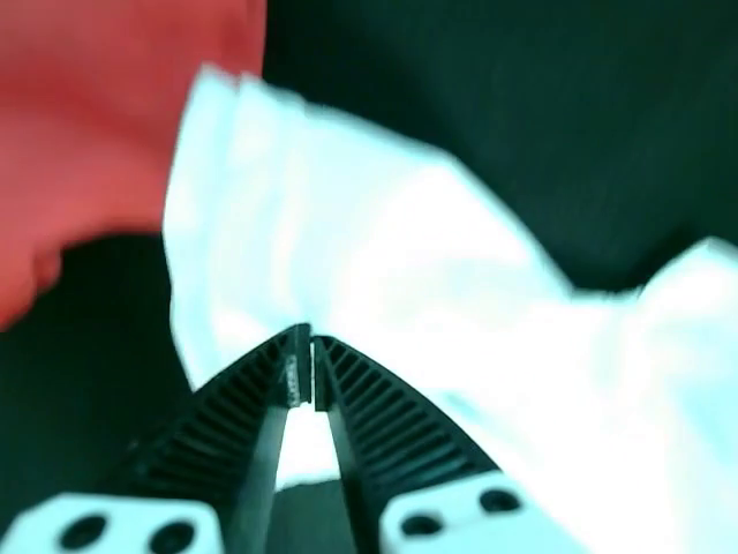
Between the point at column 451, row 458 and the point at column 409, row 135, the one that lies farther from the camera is the point at column 409, row 135.
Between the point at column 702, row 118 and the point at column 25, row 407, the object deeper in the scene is the point at column 25, row 407.
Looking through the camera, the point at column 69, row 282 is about 20.5 centimetres away.
